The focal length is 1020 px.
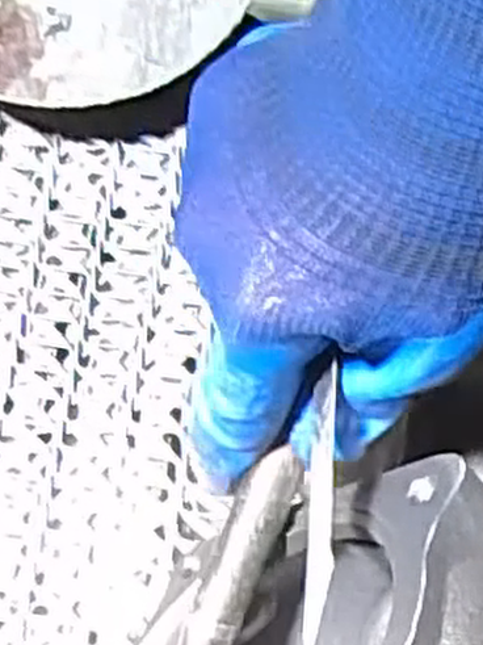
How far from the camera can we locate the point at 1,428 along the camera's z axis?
46.0cm

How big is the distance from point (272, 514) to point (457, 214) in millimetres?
109

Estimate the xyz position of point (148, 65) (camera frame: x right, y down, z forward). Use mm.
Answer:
(-38, -110, 461)

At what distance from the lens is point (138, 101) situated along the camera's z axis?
18.18 inches

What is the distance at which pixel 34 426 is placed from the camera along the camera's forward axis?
459 millimetres

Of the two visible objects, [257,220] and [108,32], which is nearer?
[257,220]

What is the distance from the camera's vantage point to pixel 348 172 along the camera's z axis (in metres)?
0.224

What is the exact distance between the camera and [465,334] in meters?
0.235

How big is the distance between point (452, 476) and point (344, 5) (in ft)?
0.373

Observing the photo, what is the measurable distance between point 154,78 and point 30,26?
0.188 feet

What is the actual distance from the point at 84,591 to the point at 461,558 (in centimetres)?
23.7

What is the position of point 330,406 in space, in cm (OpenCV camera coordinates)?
(2.2, 2.1, 25.3)

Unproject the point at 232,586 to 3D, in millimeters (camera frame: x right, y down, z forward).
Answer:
(-2, 75, 287)

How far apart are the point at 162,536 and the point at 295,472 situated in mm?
169

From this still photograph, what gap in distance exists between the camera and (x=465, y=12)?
0.684 ft

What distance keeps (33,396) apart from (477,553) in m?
0.267

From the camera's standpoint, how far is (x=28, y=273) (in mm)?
482

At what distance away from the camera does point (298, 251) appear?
0.229 metres

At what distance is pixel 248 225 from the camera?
0.236 meters
